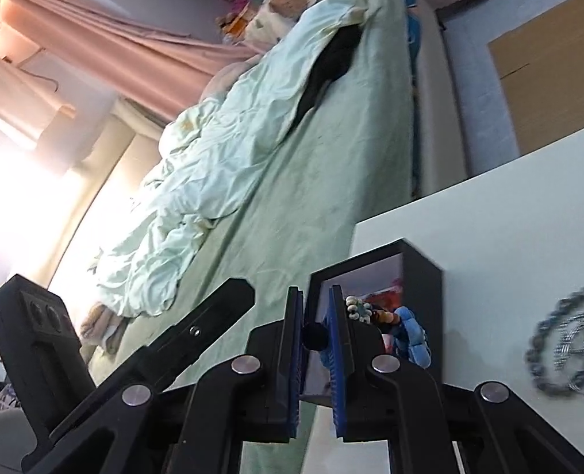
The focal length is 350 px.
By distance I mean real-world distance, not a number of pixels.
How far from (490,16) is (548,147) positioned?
1283 millimetres

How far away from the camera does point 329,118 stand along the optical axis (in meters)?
0.646

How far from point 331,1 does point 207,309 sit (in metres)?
0.820

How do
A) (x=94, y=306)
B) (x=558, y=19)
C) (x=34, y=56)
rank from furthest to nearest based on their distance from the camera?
(x=34, y=56), (x=94, y=306), (x=558, y=19)

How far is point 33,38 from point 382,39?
2620 millimetres

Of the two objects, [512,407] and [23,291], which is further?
[23,291]

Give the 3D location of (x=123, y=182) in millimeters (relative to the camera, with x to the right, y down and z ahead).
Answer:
(-1169, -356, 2224)

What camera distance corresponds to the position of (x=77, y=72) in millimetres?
2192

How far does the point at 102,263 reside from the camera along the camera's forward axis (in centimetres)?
134.2

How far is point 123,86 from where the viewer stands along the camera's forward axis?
6.952ft

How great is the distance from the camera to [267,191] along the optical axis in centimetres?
70.1

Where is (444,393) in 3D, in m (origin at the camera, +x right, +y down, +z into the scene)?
(0.035, 0.038, 0.073)

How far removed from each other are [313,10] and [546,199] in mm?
758

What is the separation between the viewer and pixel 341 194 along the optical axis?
1.588 feet

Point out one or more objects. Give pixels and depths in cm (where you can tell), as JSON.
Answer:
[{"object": "box", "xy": [420, 281], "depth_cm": 24.5}, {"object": "blue braided bracelet", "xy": [411, 335]}]

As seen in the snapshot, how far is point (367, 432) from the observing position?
2.80 inches

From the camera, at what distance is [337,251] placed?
42.5 centimetres

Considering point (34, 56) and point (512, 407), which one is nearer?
point (512, 407)
